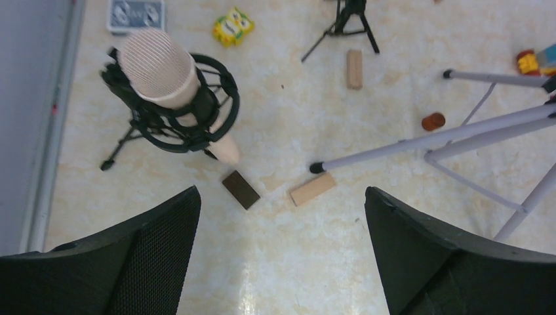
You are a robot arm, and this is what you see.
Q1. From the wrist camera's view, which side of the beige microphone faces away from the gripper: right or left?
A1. left

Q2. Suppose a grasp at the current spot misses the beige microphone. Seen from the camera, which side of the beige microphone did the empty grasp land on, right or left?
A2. right

